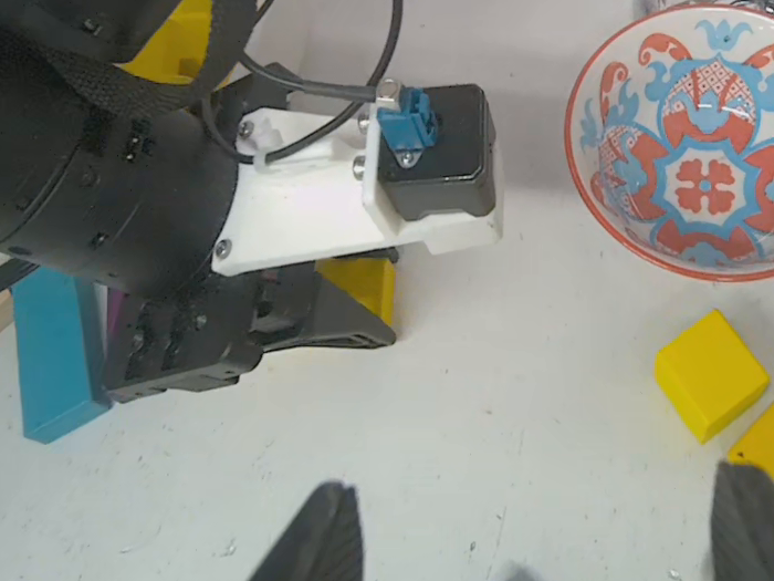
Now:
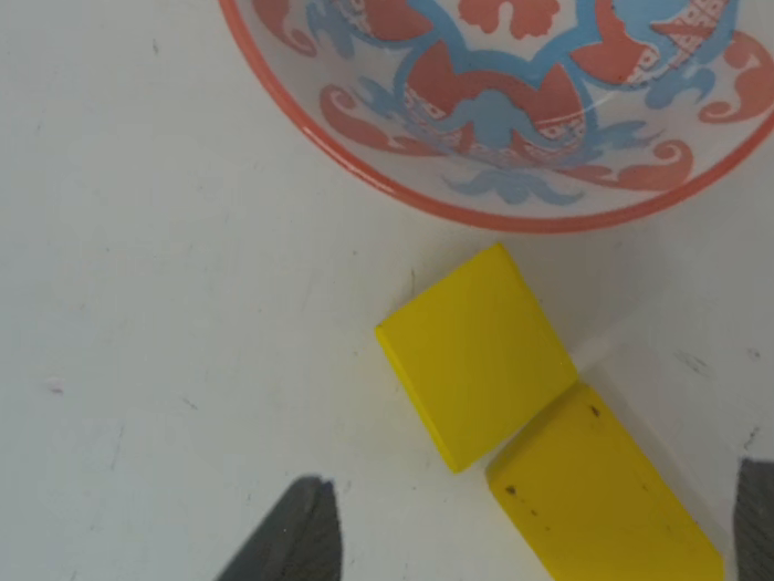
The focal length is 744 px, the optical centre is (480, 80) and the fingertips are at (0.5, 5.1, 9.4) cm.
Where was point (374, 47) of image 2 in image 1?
[638, 222]
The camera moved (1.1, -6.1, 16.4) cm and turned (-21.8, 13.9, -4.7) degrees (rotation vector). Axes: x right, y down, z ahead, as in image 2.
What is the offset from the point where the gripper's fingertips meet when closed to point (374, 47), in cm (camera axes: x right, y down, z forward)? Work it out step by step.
In image 1: (638, 222)
Lens distortion: small, but non-square pixels can throw off triangulation
Depth ≈ 17.2 cm
Right of the camera = (x - centre x) × depth / focal length = (374 - 480) × 17.2 / 744 = -2.5 cm
Down from the camera = (y - centre y) × depth / focal length = (47 - 80) × 17.2 / 744 = -0.8 cm
From the fingertips = (right, down, depth) - fingertips = (-2.5, -0.8, 17.2) - (0.5, 5.1, 9.4) = (-3.0, -5.9, 7.8) cm
Between the fingers? no
